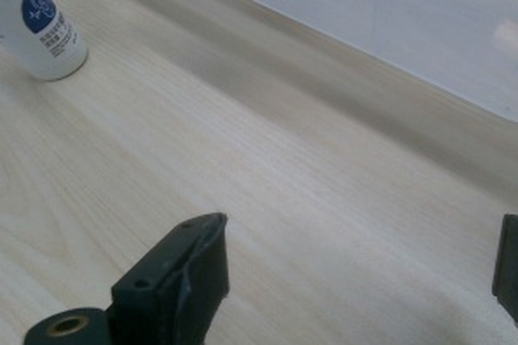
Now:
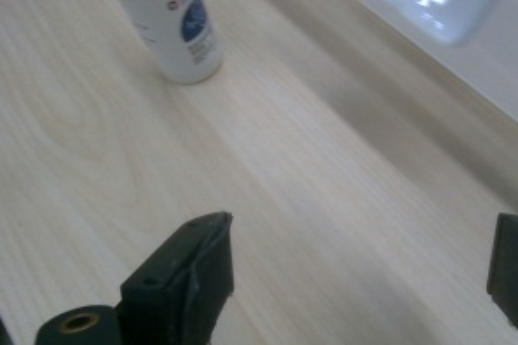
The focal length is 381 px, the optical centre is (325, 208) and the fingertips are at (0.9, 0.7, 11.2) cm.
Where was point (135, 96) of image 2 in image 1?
[7, 101]
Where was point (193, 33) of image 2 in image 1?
[40, 23]
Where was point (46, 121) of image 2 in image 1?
out of view
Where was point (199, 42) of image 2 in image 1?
[51, 33]
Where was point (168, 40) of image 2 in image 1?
[16, 34]
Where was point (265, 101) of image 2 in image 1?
[132, 80]
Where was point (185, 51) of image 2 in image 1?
[39, 43]
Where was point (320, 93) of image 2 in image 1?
[182, 64]
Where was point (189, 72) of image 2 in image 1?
[50, 66]
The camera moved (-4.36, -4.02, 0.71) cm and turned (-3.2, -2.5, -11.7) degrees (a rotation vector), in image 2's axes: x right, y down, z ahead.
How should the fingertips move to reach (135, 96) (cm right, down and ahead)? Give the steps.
Match in image 1: (7, 101)
Lens distortion: small
Without the rotation = (7, 101) rotated by (3.2, 2.5, 11.7) degrees = (57, 21)
Disparity in x = 57 - 135 = -78 px
Pixels from centre = 57 - 325 = -268 px
Depth = (focal length × move right - pixels from centre × move ahead) / disparity = (381 × (-4.36) - (-268) × 0.71) / (-78) = (-1661.16 - (-190.28)) / (-78) = -1470.88 / (-78) = 18.9 cm
Right of the camera = (x - centre x) × depth / focal length = (135 - 325) × 18.9 / 381 = -9.4 cm
Down from the camera = (y - centre y) × depth / focal length = (96 - 208) × 18.9 / 381 = -5.6 cm
From the fingertips = (right, down, depth) - fingertips = (-9.4, -5.6, 18.9) - (0.9, 0.7, 11.2) = (-10.3, -6.3, 7.7) cm
Between the fingers? no
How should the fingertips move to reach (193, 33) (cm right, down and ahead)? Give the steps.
Match in image 1: (40, 23)
Lens distortion: small
Without the rotation = (40, 23) rotated by (3.2, 2.5, 11.7) degrees = (101, -51)
Disparity in x = 101 - 193 = -92 px
Pixels from centre = 101 - 325 = -224 px
Depth = (focal length × move right - pixels from centre × move ahead) / disparity = (381 × (-4.36) - (-224) × 0.71) / (-92) = (-1661.16 - (-159.04)) / (-92) = -1502.12 / (-92) = 16.3 cm
Right of the camera = (x - centre x) × depth / focal length = (193 - 325) × 16.3 / 381 = -5.6 cm
Down from the camera = (y - centre y) × depth / focal length = (33 - 208) × 16.3 / 381 = -7.5 cm
From the fingertips = (right, down, depth) - fingertips = (-5.6, -7.5, 16.3) - (0.9, 0.7, 11.2) = (-6.5, -8.2, 5.1) cm
Between the fingers? no
